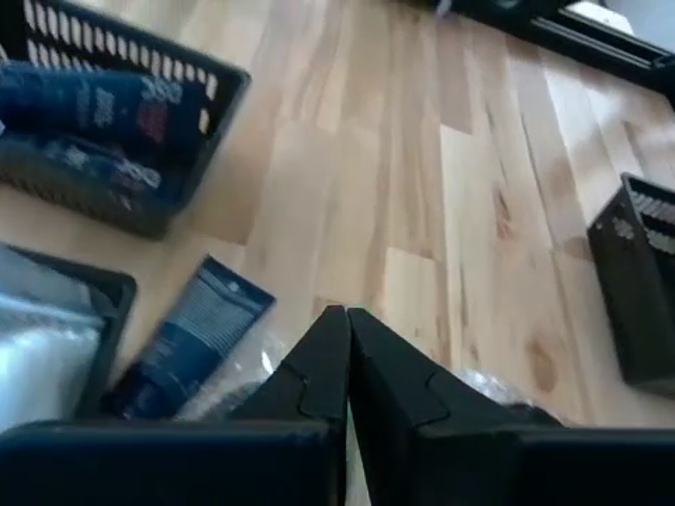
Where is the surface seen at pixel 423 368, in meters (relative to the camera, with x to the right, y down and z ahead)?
(0.014, 0.019, 0.074)

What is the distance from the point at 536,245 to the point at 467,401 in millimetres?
318

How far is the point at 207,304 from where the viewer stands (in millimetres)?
225

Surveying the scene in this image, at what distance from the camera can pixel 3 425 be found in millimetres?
114

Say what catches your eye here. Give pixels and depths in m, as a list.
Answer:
- blue-tube basket [61,120]: 0.223 m
- dark blue tube [191,335]: 0.204 m

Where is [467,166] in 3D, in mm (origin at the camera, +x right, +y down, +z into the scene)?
(104, -70, 376)

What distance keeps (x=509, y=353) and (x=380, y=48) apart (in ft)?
0.967

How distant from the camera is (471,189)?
14.26 inches

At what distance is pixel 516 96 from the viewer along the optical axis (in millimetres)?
463

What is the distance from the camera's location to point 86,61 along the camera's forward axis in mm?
262

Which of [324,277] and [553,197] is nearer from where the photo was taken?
[324,277]

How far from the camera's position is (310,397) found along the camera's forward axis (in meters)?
0.064

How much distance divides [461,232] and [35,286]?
269 millimetres

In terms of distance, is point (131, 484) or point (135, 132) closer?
point (131, 484)

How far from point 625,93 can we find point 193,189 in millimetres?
549

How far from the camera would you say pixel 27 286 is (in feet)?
0.433

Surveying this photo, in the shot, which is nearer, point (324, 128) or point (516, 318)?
point (516, 318)

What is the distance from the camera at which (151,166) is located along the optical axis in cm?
25.9
